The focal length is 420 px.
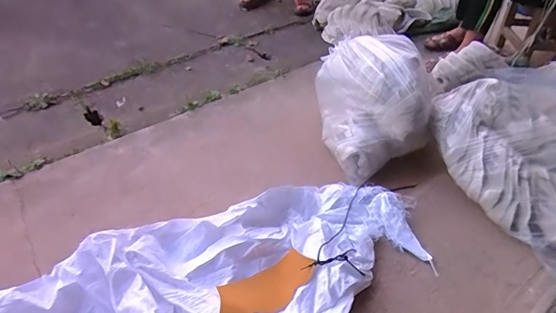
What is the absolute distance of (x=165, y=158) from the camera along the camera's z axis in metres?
1.384

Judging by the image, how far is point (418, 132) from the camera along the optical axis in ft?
3.877

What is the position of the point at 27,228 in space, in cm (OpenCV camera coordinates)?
(-65.3, 18.9, 108.8)

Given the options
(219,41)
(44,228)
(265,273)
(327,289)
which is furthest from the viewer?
(219,41)

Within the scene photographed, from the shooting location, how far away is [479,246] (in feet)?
3.505

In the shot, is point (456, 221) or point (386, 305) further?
point (456, 221)

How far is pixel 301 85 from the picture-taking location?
5.499ft

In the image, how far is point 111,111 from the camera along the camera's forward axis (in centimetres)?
164.0

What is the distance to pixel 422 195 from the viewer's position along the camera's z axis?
1.187 m

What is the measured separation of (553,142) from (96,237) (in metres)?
1.143

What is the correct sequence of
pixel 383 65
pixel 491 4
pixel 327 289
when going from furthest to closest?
1. pixel 491 4
2. pixel 383 65
3. pixel 327 289

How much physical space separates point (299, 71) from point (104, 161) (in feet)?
2.866

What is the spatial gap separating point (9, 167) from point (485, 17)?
1.790m

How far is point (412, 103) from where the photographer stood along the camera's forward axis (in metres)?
1.150

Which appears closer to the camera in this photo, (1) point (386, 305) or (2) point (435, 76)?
(1) point (386, 305)

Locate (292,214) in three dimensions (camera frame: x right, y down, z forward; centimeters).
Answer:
(3.6, 15.1, 108.5)

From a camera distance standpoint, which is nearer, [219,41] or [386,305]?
[386,305]

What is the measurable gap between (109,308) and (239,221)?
0.334 m

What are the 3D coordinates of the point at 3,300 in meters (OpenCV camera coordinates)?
(-0.531, 0.278, 0.807)

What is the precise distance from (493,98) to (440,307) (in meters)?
0.596

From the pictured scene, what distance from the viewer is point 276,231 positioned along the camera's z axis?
1026 mm

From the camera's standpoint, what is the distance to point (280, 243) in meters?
1.001

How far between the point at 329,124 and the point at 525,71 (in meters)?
0.808
